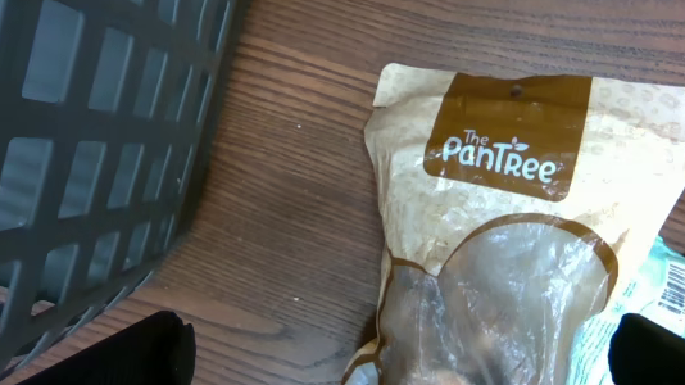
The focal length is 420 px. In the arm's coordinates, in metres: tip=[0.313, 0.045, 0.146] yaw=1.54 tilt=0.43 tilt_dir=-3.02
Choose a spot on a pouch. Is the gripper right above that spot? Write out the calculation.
Pouch: at (515, 214)
Going straight down, the gripper lands at: (401, 251)
Offset right in the image ~ 0.054 m
Offset up in the image ~ 0.020 m
Image right, in the arm's axes = (cos(yaw), sin(yaw)) = (cos(1.54), sin(1.54)) = (0.031, 1.000)
Image up, in the arm's axes = (-sin(yaw), cos(yaw)) = (-1.000, 0.031)
Move = offset right * image right + offset up * image up = 0.054 * (0.031, 1.000) + 0.020 * (-1.000, 0.031) = (-0.018, 0.055) m
Target = tip + move = (0.313, 0.045) + (-0.018, 0.055) = (0.295, 0.100) m
Length of the move = sqrt((-0.018)**2 + 0.055**2) = 0.058 m
Lined up (within 0.02 m)? 0.058 >= 0.02, so no
